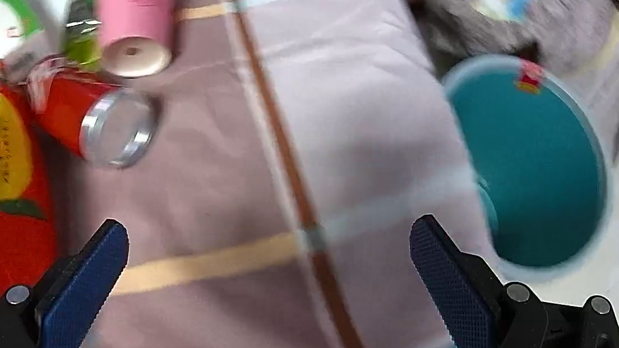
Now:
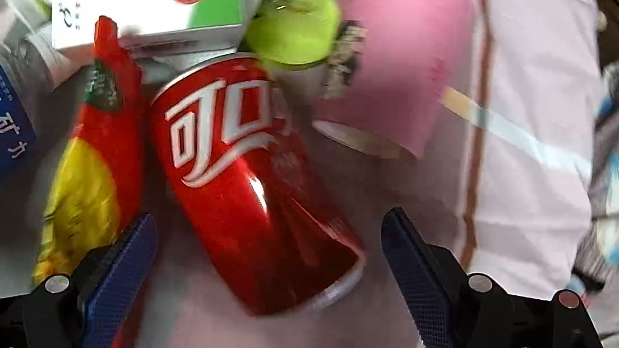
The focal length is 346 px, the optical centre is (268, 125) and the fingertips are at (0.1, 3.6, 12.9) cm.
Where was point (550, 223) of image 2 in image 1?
[346, 17]
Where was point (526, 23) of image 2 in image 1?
out of view
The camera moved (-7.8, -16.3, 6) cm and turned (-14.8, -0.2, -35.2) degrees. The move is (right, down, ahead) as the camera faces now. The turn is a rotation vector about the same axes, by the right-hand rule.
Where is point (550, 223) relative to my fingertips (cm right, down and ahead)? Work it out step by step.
Same point in image 1: (346, 17)
Lens distortion: too large to triangulate
Depth by eye ≈ 17.5 cm
Right of the camera ≈ 19.9 cm
Down from the camera ≈ 6.9 cm
Offset = (right, down, depth) − fingertips = (19.9, 6.9, 17.5) − (0.1, 3.6, 12.9) = (19.8, 3.3, 4.6) cm
Would the fingertips close on that exact spot? no
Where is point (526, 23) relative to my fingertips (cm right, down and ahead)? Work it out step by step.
Same point in image 1: out of view, so can't triangulate
Depth by eye ≈ 20.9 cm
Right of the camera ≈ 20.5 cm
Down from the camera ≈ -8.1 cm
Offset = (right, down, depth) − fingertips = (20.5, -8.1, 20.9) − (0.1, 3.6, 12.9) = (20.4, -11.7, 8.0) cm
Would the fingertips close on that exact spot? no
